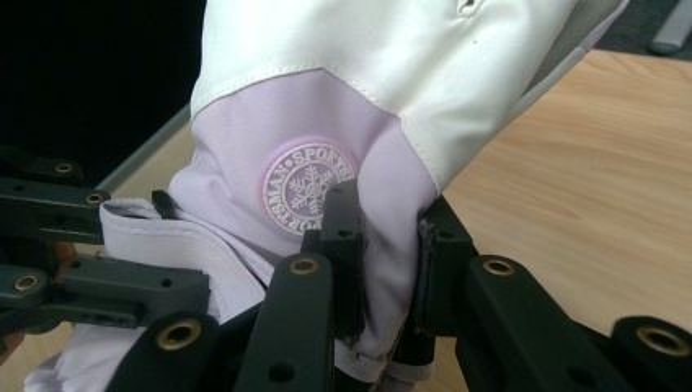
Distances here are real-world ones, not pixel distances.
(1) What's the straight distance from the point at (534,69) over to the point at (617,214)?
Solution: 23.6 centimeters
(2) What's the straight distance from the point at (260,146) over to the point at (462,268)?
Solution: 5.6 centimeters
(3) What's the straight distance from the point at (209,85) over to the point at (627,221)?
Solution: 29.2 centimeters
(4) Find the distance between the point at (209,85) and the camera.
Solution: 8.8 centimeters
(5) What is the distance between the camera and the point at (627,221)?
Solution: 25.3 centimeters
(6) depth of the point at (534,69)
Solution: 8.4 centimeters
